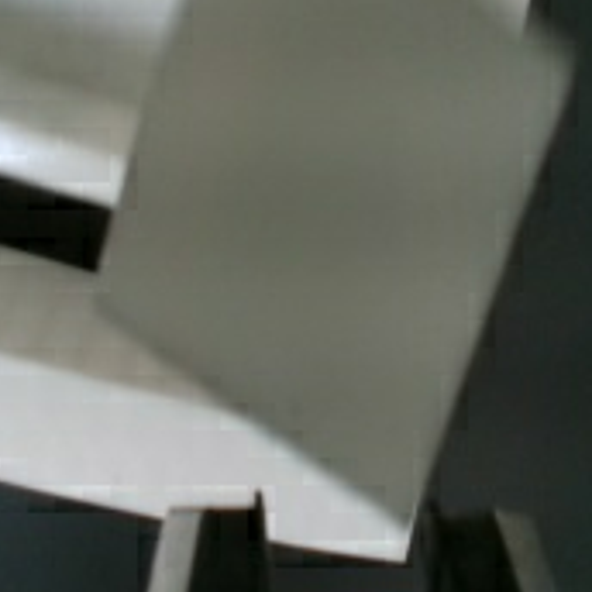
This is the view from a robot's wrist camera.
Tell me if point 387,579 is nearer to the camera than 300 millimetres.
A) Yes
B) No
Answer:
A) Yes
Depth-wise, which is further back, point 511,366 or point 32,277?
A) point 511,366
B) point 32,277
Answer:
A) point 511,366
whats closer to the camera point 507,490 or point 98,256
A) point 98,256
B) point 507,490
Answer:
A) point 98,256
What is the distance between the camera and point 208,487?
A) 138 millimetres
B) 67 millimetres
C) 32 millimetres
D) 16 millimetres
Answer:
A) 138 millimetres
What's the distance to point 579,387 from the camera position?
A) 320 millimetres
B) 171 millimetres
C) 599 millimetres
Answer:
B) 171 millimetres
